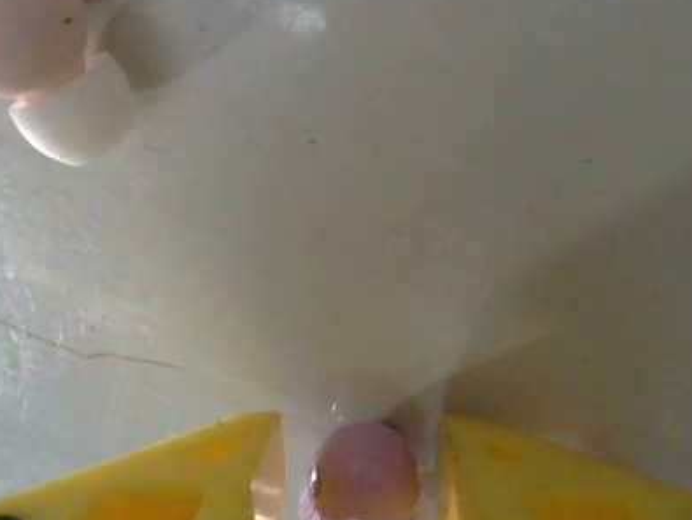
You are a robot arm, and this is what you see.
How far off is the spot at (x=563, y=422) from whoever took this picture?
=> roughly 8.9cm
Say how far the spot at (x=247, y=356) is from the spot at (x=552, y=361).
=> roughly 4.2cm
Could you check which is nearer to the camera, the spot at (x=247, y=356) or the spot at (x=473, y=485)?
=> the spot at (x=473, y=485)
